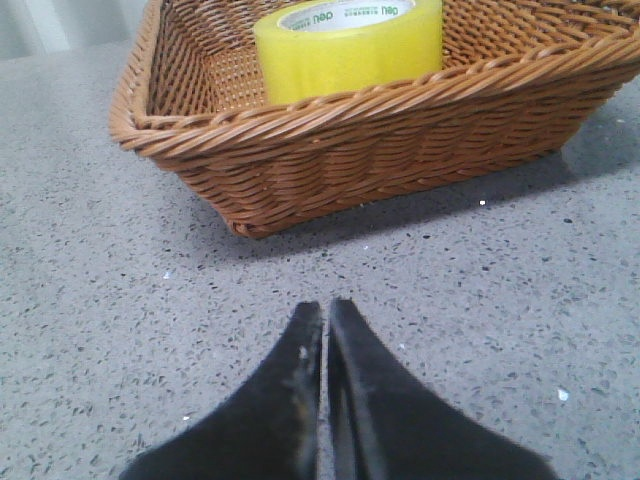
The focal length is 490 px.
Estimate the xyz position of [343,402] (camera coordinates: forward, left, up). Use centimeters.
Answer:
(8.1, -0.4, -3.0)

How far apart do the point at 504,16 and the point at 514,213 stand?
151mm

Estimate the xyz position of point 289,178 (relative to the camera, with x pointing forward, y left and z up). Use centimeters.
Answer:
(19.6, 1.2, 1.7)

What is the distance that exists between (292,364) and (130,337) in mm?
123

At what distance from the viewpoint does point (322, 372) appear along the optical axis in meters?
0.145

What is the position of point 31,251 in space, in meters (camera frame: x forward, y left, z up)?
(0.238, 0.139, -0.015)

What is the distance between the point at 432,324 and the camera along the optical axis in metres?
0.171

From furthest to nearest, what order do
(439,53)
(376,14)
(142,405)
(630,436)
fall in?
(376,14) → (439,53) → (142,405) → (630,436)

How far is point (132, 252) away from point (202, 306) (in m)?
0.056

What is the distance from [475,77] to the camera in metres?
0.177

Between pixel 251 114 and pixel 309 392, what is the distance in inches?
4.62

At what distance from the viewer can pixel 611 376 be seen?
14.7cm

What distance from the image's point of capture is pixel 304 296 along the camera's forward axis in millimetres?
190

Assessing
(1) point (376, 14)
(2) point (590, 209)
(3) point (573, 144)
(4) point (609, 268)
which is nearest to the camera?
(4) point (609, 268)

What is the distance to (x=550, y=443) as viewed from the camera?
0.436 ft

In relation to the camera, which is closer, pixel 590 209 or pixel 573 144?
pixel 590 209

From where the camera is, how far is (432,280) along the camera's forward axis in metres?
0.188

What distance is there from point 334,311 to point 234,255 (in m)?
0.118

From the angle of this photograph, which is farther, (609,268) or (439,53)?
(439,53)

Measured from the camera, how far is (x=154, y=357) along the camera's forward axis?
0.174 metres

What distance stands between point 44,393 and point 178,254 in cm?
7.5

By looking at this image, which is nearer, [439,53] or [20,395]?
[20,395]

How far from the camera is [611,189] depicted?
221 mm
